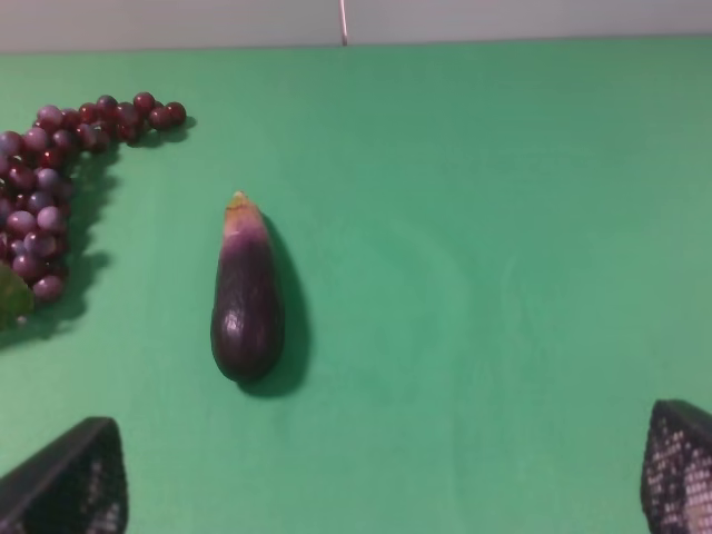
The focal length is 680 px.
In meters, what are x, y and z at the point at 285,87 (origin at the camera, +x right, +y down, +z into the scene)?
(-0.068, -0.168, 0.632)

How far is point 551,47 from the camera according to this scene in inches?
25.86

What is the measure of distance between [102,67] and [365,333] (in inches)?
16.24

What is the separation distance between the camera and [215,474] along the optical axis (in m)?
0.39

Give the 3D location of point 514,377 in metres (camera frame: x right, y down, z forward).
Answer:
(0.096, 0.068, 0.419)

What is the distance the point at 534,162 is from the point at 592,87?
0.399ft

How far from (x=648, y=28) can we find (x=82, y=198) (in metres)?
0.54

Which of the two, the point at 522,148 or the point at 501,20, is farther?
the point at 501,20

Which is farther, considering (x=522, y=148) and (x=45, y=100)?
(x=45, y=100)

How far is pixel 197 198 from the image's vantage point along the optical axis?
1.772 feet

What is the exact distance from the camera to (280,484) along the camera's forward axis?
1.259 ft

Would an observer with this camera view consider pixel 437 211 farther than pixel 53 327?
Yes

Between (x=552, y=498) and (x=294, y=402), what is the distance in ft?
0.52

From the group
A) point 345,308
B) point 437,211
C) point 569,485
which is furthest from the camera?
point 437,211

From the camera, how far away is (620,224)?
499 millimetres

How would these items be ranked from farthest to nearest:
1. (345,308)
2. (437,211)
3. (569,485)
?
1. (437,211)
2. (345,308)
3. (569,485)

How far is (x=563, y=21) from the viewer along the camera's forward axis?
650mm

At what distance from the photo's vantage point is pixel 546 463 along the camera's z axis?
1.261 feet

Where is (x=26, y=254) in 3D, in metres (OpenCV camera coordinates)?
(-0.223, -0.009, 0.459)

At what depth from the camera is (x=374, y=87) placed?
24.60 inches

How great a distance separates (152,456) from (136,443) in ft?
0.05

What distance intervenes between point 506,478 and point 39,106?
0.52 m

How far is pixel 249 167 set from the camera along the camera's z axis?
1.840ft
